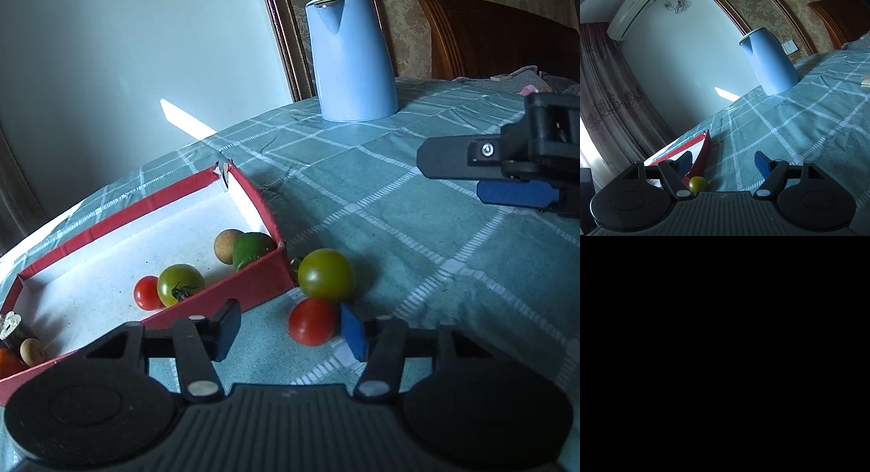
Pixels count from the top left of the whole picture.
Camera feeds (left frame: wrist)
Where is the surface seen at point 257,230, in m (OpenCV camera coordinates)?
(-0.028, -0.005, 0.247)

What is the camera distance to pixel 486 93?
0.502 m

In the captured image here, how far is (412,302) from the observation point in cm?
15.6

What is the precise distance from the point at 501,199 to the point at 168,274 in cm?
22.6

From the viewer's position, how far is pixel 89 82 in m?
0.801

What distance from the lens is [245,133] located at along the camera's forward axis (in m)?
0.548

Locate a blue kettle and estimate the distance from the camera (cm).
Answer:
(350, 57), 40.1 cm

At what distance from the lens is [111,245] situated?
295mm

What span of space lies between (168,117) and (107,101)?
267 millimetres

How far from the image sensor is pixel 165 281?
181 millimetres

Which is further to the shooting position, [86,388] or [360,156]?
[360,156]

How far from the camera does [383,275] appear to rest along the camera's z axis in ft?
0.592

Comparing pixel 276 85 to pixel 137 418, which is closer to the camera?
pixel 137 418

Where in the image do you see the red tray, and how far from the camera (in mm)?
[235,286], 168 mm

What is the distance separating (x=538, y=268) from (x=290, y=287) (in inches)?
6.72

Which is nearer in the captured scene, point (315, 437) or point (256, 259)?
point (315, 437)

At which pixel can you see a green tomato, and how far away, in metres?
(326,275), 0.160 metres

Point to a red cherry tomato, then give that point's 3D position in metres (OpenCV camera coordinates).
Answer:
(312, 322), at (0.012, 0.044, 0.145)

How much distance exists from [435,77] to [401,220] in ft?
3.837

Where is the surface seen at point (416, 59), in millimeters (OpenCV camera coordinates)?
(539, -752, 995)

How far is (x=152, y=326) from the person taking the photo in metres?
0.152
